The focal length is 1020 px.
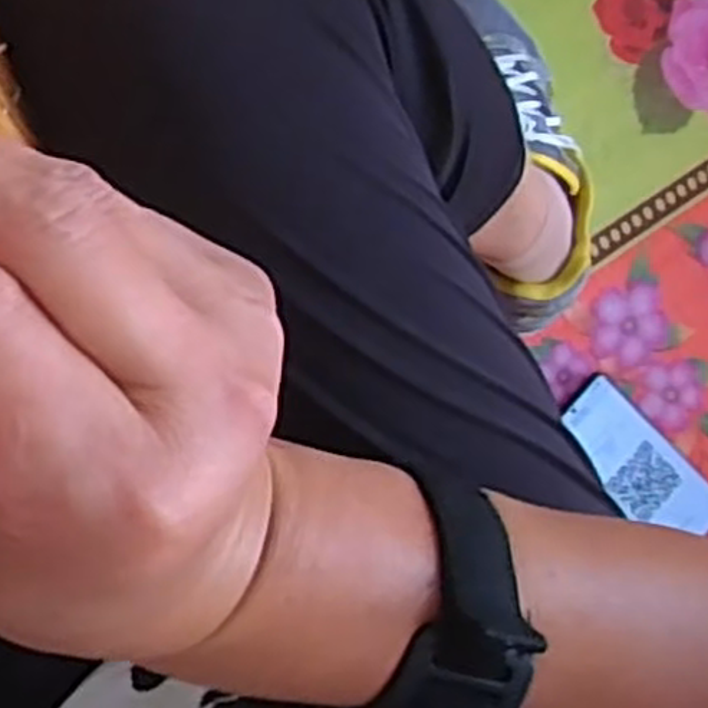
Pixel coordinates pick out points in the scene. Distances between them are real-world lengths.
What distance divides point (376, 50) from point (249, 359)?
0.189 m

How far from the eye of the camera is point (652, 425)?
815mm

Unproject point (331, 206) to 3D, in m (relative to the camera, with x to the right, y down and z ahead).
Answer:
(-0.007, -0.048, 0.327)

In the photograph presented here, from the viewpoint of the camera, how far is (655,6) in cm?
74.6

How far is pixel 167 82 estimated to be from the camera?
311 millimetres

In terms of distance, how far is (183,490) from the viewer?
6.97 inches

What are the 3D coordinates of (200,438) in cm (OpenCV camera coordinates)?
(-2.6, 1.4, 18.0)

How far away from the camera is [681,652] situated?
289 millimetres

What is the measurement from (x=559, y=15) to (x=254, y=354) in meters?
0.617

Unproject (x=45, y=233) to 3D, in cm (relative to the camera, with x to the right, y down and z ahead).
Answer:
(-5.1, -2.0, 17.1)

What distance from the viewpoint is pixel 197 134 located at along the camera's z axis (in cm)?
31.5

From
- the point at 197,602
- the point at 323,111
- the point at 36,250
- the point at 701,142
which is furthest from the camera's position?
the point at 701,142

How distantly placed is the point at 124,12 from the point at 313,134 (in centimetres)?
6.9

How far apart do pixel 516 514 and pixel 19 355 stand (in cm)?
16.2

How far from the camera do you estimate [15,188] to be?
173 millimetres

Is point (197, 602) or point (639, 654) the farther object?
point (639, 654)

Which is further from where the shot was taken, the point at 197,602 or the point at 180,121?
the point at 180,121

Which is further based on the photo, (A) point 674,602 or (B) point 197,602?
(A) point 674,602

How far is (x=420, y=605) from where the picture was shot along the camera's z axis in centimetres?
26.1

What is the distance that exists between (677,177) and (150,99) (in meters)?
0.574

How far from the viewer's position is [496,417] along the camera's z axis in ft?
1.228

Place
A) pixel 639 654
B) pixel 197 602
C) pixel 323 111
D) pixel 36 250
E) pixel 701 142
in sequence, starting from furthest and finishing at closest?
pixel 701 142 > pixel 323 111 > pixel 639 654 > pixel 197 602 > pixel 36 250

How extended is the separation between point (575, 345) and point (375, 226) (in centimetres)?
48.6
